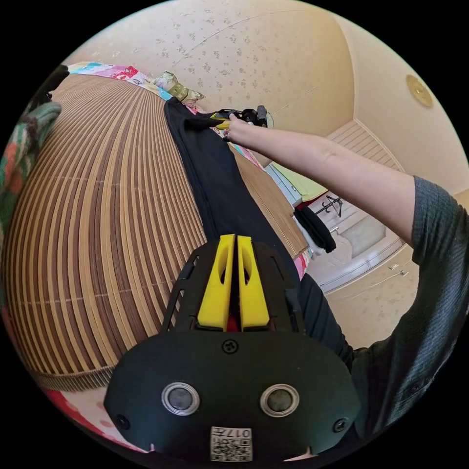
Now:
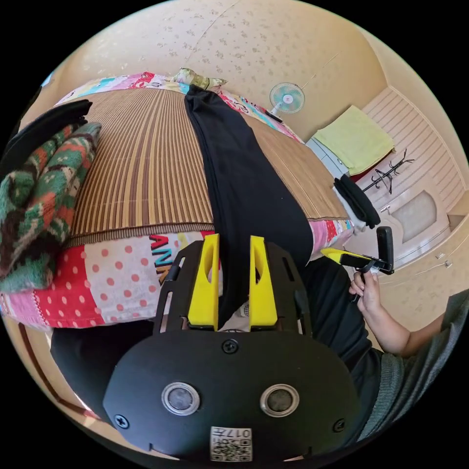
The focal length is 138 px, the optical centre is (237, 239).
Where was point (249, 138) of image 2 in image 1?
[233, 169]
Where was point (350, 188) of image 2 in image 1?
[309, 218]
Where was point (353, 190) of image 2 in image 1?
[312, 220]
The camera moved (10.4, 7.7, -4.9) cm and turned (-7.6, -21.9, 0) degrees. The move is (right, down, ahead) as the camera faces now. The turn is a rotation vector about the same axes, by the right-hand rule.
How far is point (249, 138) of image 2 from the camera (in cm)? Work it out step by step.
In image 1: (233, 169)
Lens distortion: too large to triangulate
Depth by eye ≈ 43.4 cm
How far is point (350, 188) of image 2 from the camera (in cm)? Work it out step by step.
In image 1: (309, 218)
Lens distortion: too large to triangulate
Depth by eye ≈ 74.5 cm
